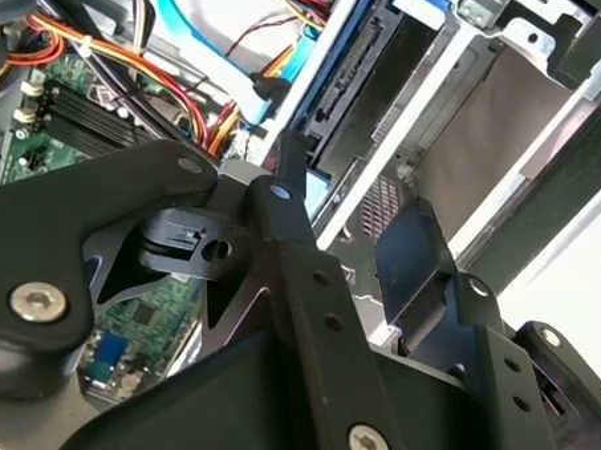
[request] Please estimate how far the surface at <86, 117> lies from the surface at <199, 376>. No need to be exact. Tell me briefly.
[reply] 31 centimetres or so.
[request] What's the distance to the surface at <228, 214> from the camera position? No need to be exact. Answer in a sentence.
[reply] It's 11 centimetres away.
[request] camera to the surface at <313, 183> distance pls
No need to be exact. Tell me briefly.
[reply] Estimated at 20 centimetres.
